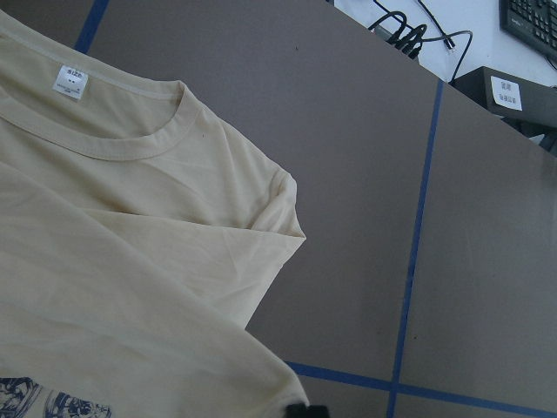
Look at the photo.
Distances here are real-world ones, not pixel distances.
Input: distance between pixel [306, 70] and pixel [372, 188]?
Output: 15.2 cm
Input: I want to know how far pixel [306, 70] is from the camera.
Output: 44.2 cm
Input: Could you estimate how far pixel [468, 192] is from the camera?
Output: 55.1 cm
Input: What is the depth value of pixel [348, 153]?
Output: 45.6 cm
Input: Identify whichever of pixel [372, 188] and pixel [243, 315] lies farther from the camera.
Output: pixel [372, 188]
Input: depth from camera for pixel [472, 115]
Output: 57.8 cm
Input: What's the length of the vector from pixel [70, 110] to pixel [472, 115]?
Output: 51.4 cm
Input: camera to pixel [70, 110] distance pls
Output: 31.9 cm
